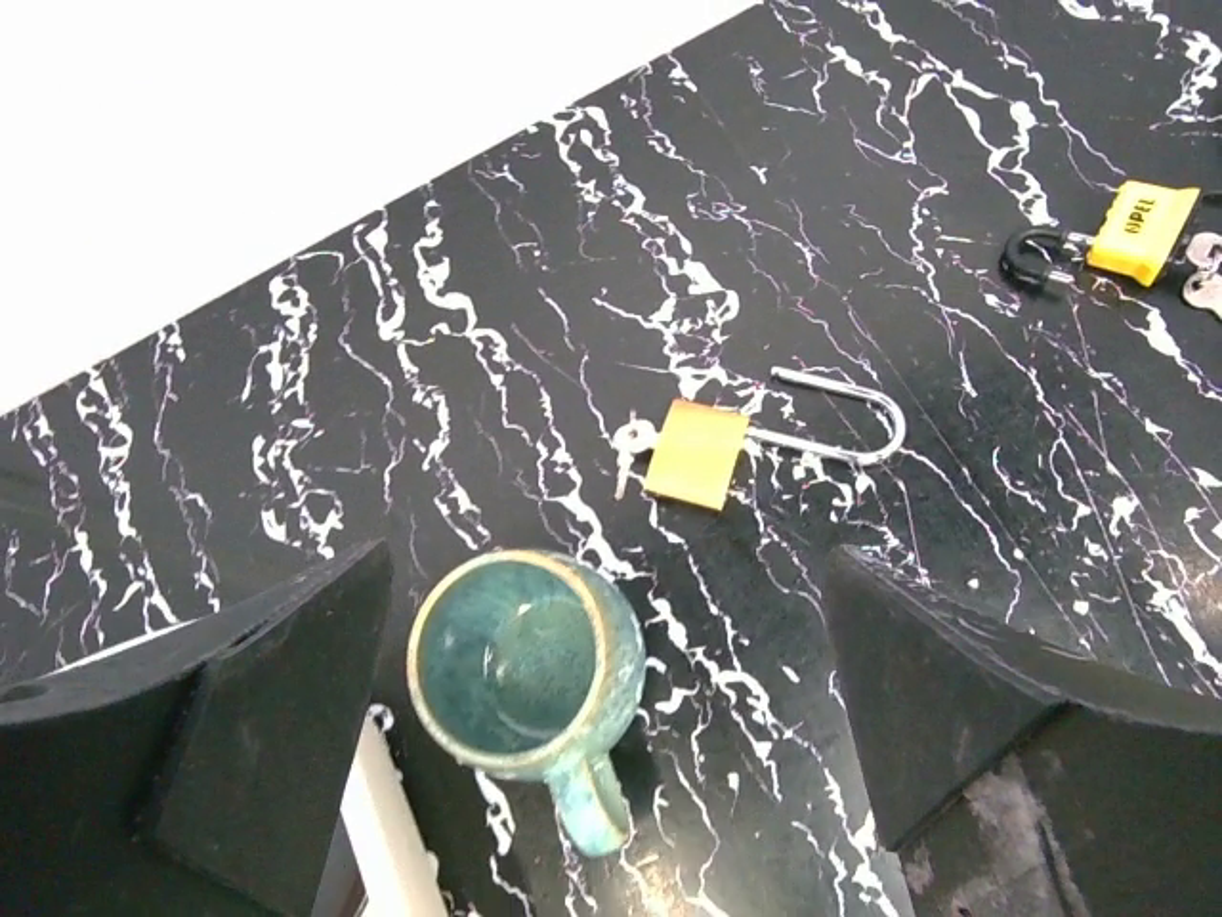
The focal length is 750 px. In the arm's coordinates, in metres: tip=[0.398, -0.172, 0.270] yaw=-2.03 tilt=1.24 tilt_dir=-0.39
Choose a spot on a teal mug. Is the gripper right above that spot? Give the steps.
Teal mug: pixel (524, 644)
Spot straight below the gripper: (712, 680)
Offset right in the image ≈ -0.100 m
Offset up in the image ≈ 0.019 m
Image right, in the arm's axes = (cos(yaw), sin(yaw)) = (cos(-2.03), sin(-2.03)) = (-0.443, -0.896)
Image up, in the arm's axes = (-sin(yaw), cos(yaw)) = (0.896, -0.443)
Move = offset right · image right + offset up · image up = -0.100 · (-0.443, -0.896) + 0.019 · (0.896, -0.443) = (0.061, 0.081) m
New position = tip + move = (0.398, -0.172) + (0.061, 0.081) = (0.459, -0.091) m
Length of the move = √(0.061² + 0.081²) = 0.101 m
Lined up (within 0.02 m)? 0.101 ≥ 0.02, so no
